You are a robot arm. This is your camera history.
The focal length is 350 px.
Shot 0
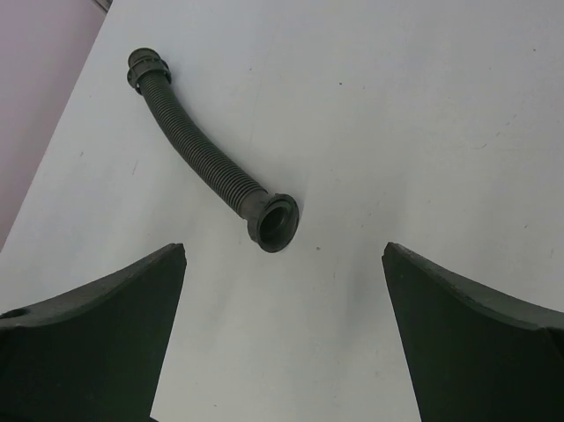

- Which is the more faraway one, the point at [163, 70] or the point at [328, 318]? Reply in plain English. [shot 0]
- The more distant is the point at [163, 70].
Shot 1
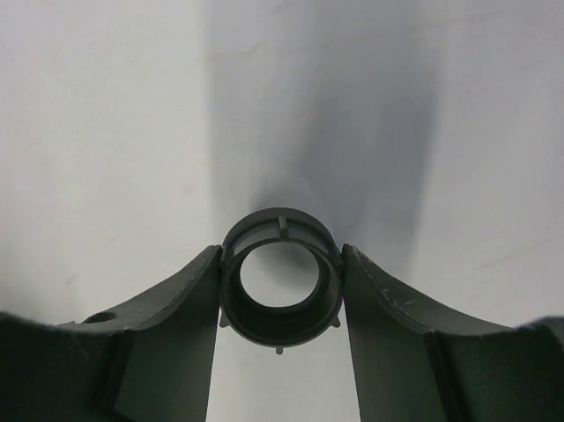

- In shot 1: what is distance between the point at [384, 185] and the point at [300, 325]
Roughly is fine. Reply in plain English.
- I'd say 8 cm.
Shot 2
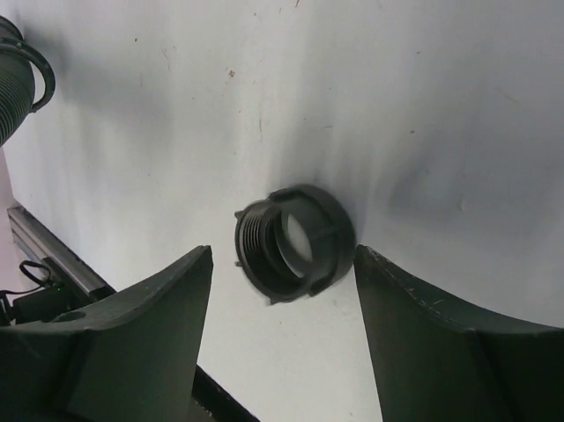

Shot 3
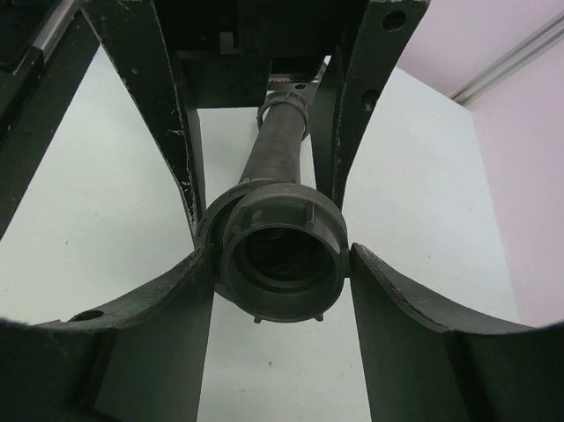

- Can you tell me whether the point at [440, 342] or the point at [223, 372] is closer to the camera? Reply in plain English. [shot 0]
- I'd say the point at [440, 342].
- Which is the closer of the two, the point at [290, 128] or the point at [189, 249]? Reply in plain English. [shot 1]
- It looks like the point at [290, 128] is nearer.
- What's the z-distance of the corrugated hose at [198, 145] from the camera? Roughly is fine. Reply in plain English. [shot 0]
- About 47 cm from the camera.
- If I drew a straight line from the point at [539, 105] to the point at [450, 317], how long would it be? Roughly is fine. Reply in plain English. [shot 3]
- Close to 71 cm.
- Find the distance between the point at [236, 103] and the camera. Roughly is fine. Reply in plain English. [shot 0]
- 53 cm or so.
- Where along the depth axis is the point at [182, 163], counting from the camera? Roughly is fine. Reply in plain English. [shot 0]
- 53 cm or so.
